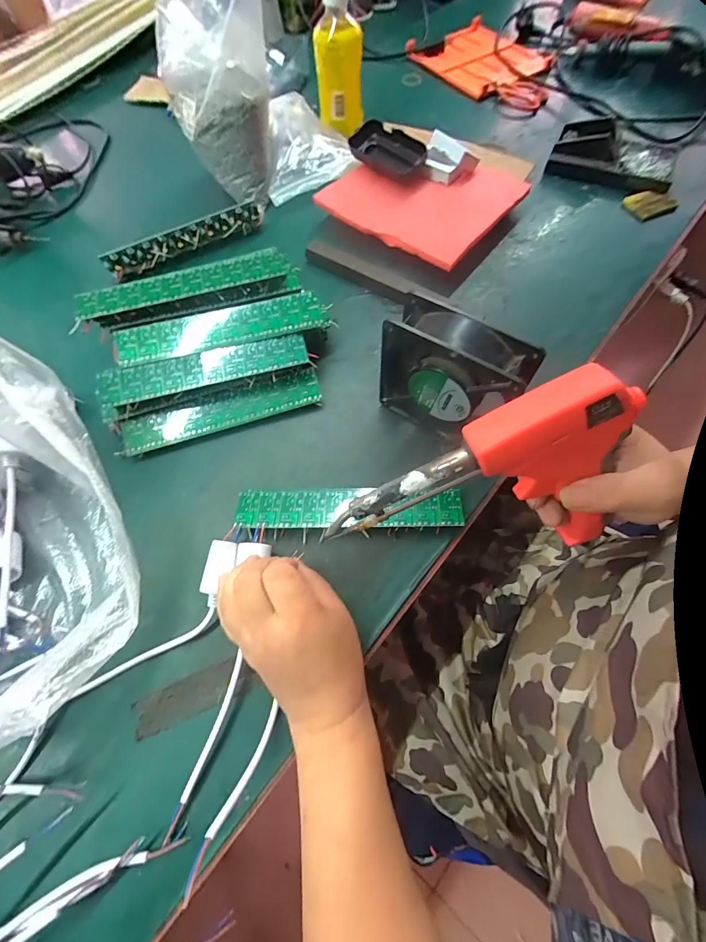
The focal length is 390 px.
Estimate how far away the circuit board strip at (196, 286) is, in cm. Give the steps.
Edges: (75, 310), (287, 259)
Real size across the line of sight ≈ 22.4 cm
Size in pixels = sqrt((287 - 75)^2 + (310 - 259)^2) = 218 px
Distance from the camera = focal length * real size / size in pixels = 390 * 22.4 / 218 = 40.1 cm
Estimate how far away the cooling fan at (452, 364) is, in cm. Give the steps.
Edges: (382, 326), (524, 392)
Real size across the line of sight ≈ 13.9 cm
Size in pixels = sqrt((524 - 382)^2 + (392 - 326)^2) = 157 px
Distance from the camera = focal length * real size / size in pixels = 390 * 13.9 / 157 = 34.5 cm
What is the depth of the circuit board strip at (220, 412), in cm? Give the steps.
Edges: (120, 441), (318, 384)
Real size across the line of sight ≈ 21.4 cm
Size in pixels = sqrt((318 - 120)^2 + (441 - 384)^2) = 206 px
Distance from the camera = focal length * real size / size in pixels = 390 * 21.4 / 206 = 40.5 cm
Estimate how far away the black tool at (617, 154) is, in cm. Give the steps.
Edges: (554, 145), (673, 173)
Real size across the line of sight ≈ 16.5 cm
Size in pixels = sqrt((673 - 554)^2 + (173 - 145)^2) = 122 px
Distance from the camera = focal length * real size / size in pixels = 390 * 16.5 / 122 = 52.7 cm
